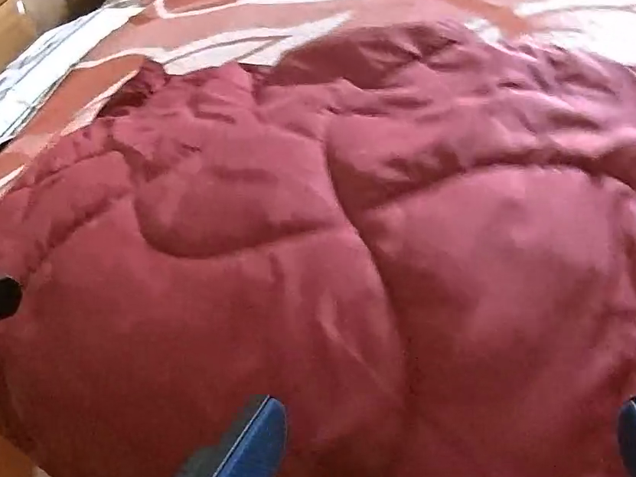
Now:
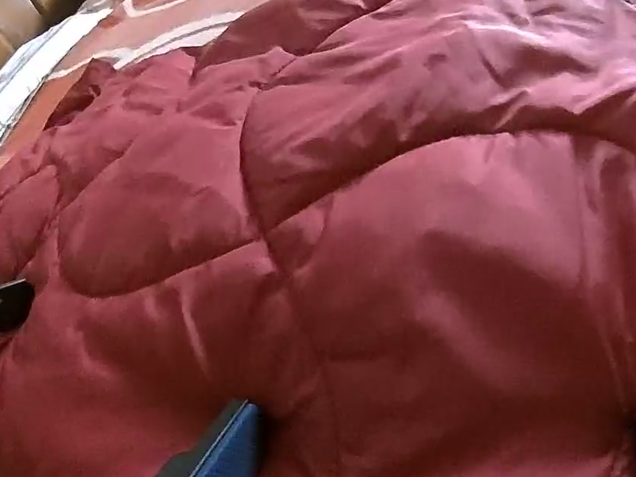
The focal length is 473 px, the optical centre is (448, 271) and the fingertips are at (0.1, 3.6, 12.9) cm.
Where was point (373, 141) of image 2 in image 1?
[441, 164]
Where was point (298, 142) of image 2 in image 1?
[380, 158]
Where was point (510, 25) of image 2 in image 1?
[541, 92]
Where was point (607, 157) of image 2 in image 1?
[613, 189]
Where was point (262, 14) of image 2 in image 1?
[324, 46]
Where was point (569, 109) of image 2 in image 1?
[586, 155]
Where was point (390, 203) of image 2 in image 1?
[456, 208]
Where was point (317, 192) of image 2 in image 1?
[399, 195]
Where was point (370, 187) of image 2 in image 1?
[439, 195]
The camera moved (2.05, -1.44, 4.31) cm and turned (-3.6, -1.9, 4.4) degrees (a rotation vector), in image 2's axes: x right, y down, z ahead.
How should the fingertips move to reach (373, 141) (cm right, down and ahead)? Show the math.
Same point in image 1: (441, 164)
Lens distortion: small
Corrected for the turn = (441, 164) rotated by (3.6, 1.9, -4.4) degrees = (447, 133)
Parallax in x = 447 - 373 = 74 px
Pixels from centre = 447 - 448 = -1 px
Depth = (focal length * move right - pixels from centre * move ahead) / parallax = (473 * 2.05 - (-1) * 4.31) / 74 = (969.65 - (-4.31)) / 74 = 973.96 / 74 = 13.2 cm
Right of the camera ≈ -2.2 cm
Down from the camera ≈ -3.8 cm
From the fingertips = (right, down, depth) - fingertips = (-2.2, -3.8, 13.2) - (0.1, 3.6, 12.9) = (-2.3, -7.4, 0.3) cm
Between the fingers? no
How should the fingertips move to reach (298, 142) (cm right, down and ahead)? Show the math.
Same point in image 1: (380, 158)
Lens distortion: too large to triangulate
Estimated depth ≈ 13.1 cm
Right of the camera ≈ -4.5 cm
Down from the camera ≈ -3.8 cm
From the fingertips = (right, down, depth) - fingertips = (-4.5, -3.8, 13.1) - (0.1, 3.6, 12.9) = (-4.6, -7.4, 0.2) cm
Between the fingers? no
